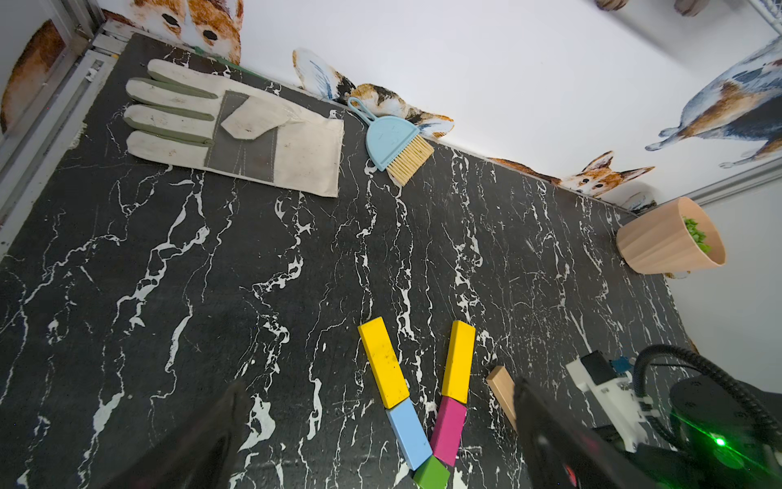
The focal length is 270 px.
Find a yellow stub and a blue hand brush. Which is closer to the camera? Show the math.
Yellow stub: pixel (376, 340), depth: about 31.9 cm
Blue hand brush: pixel (397, 148), depth: about 44.6 cm
Depths: 31.9 < 44.6
Closer to the camera: yellow stub
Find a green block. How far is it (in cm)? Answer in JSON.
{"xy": [433, 474], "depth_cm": 29.1}
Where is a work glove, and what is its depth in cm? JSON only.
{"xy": [213, 124], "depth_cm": 34.0}
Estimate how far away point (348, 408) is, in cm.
29.7
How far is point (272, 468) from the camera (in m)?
0.257
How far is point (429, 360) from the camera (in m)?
0.351
